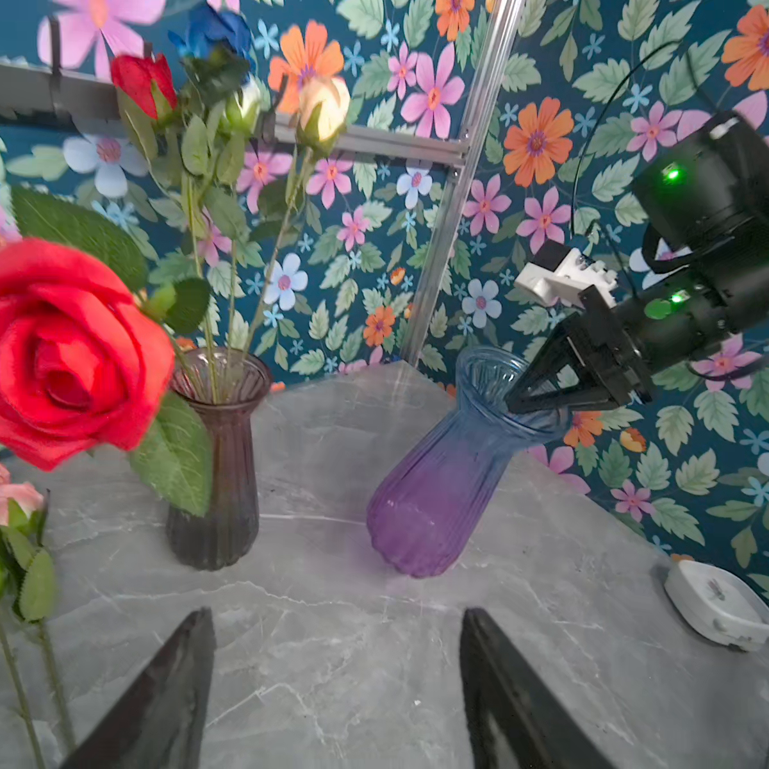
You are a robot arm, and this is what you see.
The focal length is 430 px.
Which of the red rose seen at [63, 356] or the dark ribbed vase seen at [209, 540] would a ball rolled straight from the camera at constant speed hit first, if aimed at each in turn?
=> The red rose
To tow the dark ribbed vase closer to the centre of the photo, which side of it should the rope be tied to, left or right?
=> Right
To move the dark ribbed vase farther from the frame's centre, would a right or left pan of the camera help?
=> Right
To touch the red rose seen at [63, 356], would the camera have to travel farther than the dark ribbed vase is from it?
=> No
